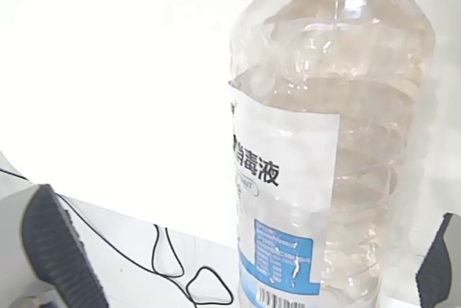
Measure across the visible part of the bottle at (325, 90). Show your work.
Physical size ≈ 5.6 cm
Endpoints: (231, 71), (413, 109)
Size in the image = √((413 − 231)² + (109 − 71)²) = 186 px
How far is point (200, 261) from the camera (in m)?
1.192
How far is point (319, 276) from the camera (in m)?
0.127
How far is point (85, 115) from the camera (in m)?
0.236
